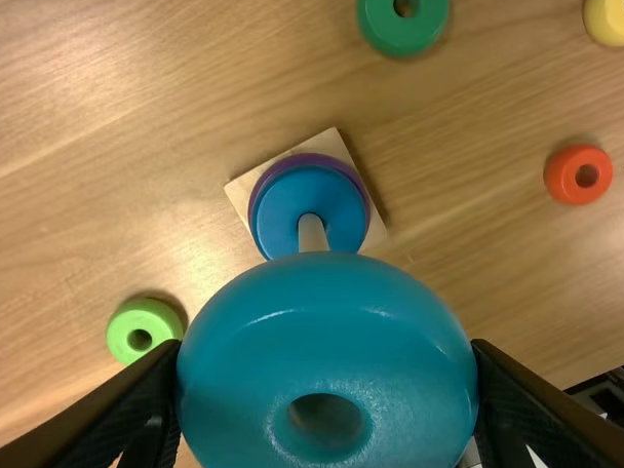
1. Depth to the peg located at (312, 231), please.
0.195 m
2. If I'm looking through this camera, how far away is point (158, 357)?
0.077 m
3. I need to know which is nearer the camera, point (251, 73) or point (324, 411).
Point (324, 411)
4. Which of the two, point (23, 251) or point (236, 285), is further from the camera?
Point (23, 251)
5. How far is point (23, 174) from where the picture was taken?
0.275 m
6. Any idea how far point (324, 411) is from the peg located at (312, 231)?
0.115 m
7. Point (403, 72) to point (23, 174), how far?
0.269 m
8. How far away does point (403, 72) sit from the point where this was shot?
0.268 m
